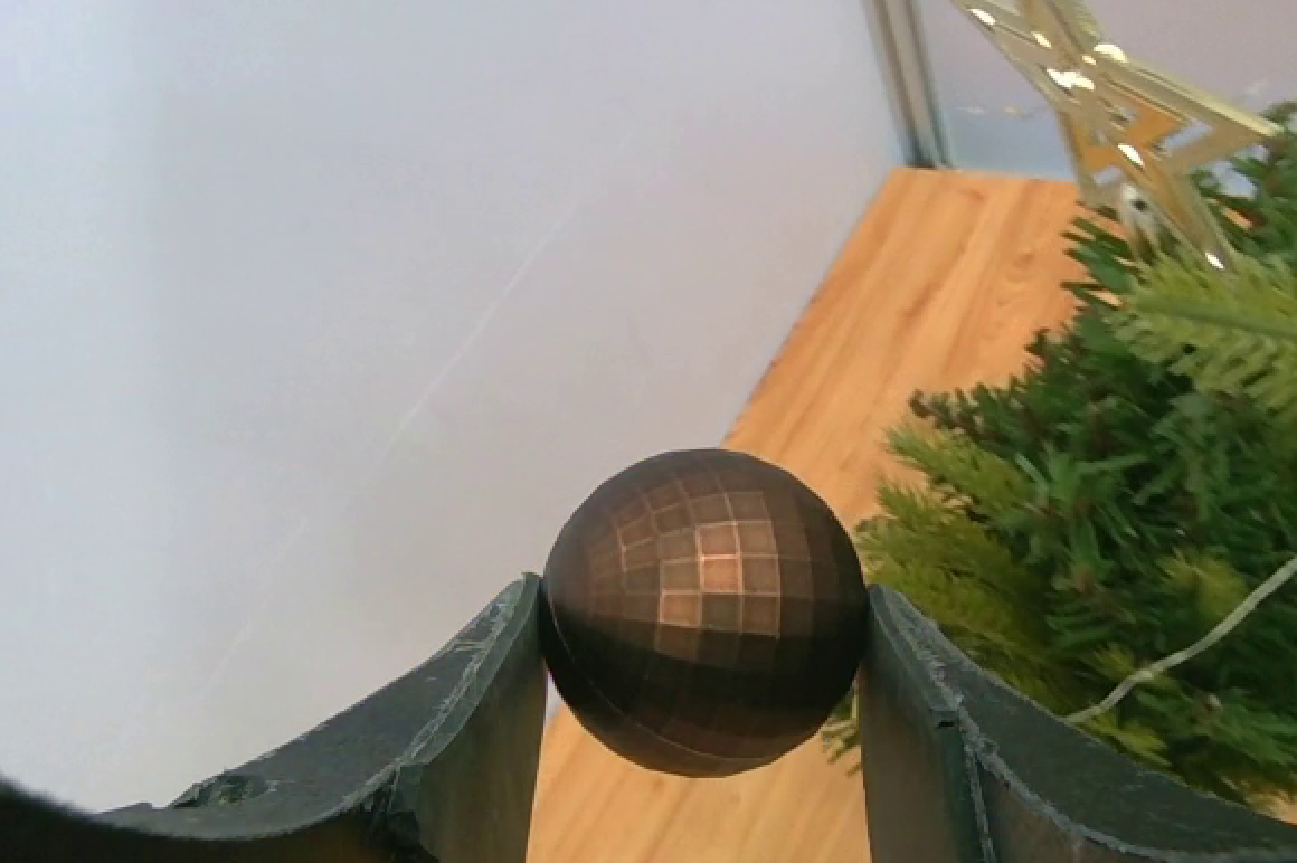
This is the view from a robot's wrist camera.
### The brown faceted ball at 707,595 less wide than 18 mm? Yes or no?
No.

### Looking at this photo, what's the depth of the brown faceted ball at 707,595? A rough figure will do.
126 mm.

